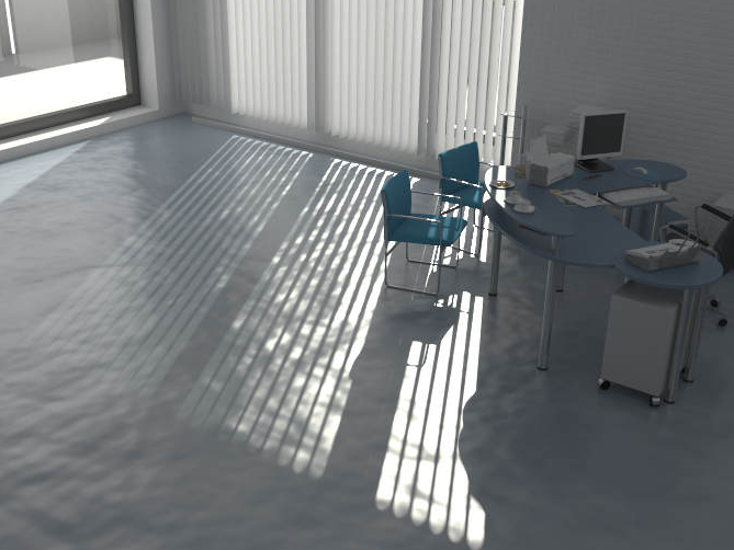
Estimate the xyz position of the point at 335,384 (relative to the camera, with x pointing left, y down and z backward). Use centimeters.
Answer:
(18, 63, -558)

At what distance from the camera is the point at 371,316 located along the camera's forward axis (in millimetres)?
6389

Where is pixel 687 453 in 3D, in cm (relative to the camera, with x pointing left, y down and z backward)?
(-167, 93, -498)

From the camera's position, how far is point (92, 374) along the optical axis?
5.65 meters

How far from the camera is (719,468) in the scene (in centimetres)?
486

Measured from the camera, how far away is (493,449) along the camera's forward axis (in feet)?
16.4

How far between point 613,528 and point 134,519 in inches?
86.3

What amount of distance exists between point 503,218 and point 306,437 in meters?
1.87

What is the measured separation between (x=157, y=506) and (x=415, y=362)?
6.17ft

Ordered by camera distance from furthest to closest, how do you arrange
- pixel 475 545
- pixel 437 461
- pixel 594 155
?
pixel 594 155 > pixel 437 461 > pixel 475 545

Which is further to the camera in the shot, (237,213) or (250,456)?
(237,213)

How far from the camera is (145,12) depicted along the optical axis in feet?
33.7

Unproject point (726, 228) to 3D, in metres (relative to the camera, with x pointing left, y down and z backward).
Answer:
(-2.21, -0.29, -5.88)

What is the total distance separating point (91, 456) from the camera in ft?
16.1

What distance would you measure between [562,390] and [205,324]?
2.28 metres

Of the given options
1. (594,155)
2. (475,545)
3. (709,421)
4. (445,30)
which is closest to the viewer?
(475,545)

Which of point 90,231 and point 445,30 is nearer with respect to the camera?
point 90,231

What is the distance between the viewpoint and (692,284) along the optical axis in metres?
5.09

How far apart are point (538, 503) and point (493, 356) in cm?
145

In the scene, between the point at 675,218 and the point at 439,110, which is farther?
the point at 439,110

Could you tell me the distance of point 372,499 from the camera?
4608mm

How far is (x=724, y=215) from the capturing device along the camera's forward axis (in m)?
6.38

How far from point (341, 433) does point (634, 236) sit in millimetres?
2113
